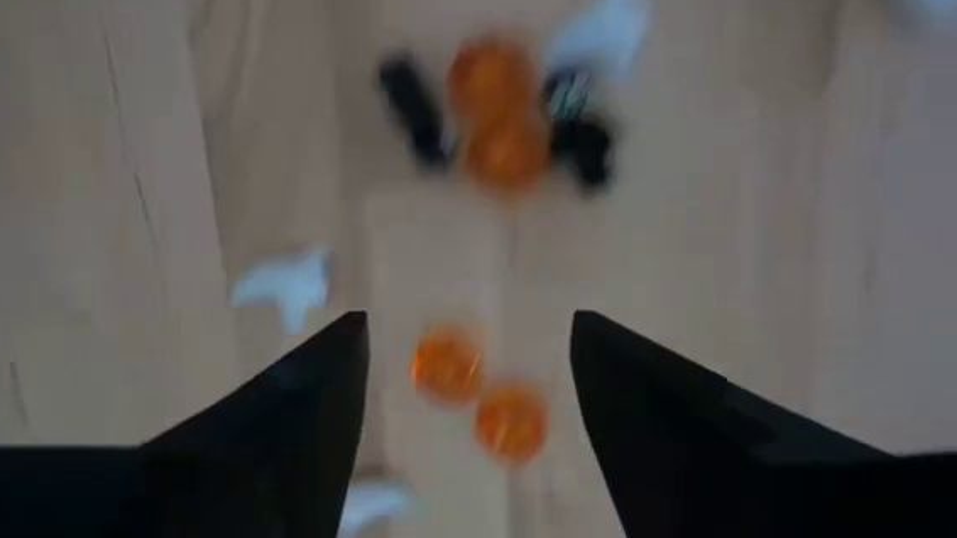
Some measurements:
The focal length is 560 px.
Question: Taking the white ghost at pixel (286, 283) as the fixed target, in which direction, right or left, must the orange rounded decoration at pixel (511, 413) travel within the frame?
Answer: Left

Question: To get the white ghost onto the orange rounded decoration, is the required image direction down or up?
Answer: Down

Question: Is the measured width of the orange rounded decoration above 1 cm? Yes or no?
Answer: Yes

